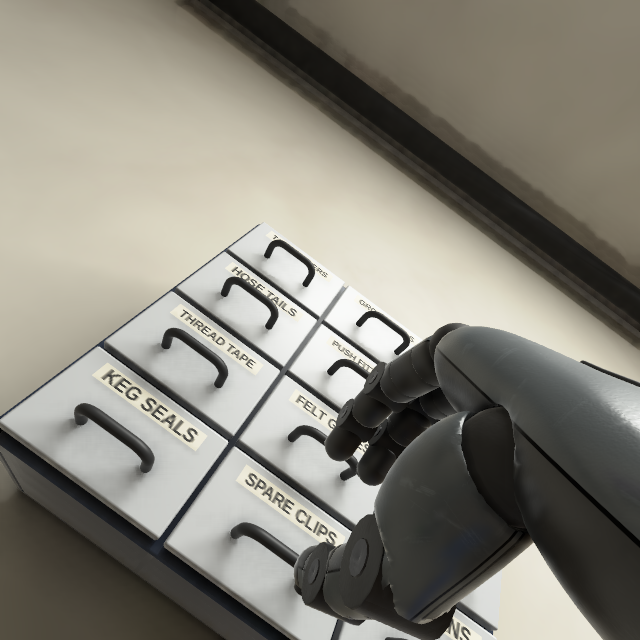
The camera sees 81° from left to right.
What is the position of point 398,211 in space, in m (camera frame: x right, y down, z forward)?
(0.190, -0.263, 0.907)

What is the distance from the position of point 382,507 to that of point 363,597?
0.83 inches

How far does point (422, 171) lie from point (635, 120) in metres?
0.495

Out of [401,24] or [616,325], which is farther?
[616,325]

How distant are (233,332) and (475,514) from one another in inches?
10.69

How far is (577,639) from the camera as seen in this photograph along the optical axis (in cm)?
46.4

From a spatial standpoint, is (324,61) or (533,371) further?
(324,61)

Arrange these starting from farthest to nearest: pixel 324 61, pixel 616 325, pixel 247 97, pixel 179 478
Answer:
1. pixel 616 325
2. pixel 324 61
3. pixel 247 97
4. pixel 179 478

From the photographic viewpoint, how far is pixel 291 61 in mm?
1015

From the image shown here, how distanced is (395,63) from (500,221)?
0.533 m

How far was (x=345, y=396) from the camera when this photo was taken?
0.333 m

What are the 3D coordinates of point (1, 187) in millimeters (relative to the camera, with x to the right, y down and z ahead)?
(-405, -169, 476)

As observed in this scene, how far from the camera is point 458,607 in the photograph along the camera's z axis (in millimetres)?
277

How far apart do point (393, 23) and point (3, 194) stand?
97.0 cm

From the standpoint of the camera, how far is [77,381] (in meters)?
0.246

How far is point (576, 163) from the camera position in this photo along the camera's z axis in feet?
3.169

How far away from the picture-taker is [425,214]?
961 mm

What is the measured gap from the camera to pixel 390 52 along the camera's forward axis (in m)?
0.995

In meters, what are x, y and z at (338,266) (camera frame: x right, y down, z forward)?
(0.034, -0.098, 0.683)

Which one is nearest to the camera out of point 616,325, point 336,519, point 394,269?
point 336,519

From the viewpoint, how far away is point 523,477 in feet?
0.219

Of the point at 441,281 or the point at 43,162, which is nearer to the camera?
the point at 43,162

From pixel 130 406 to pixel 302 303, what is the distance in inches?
7.17
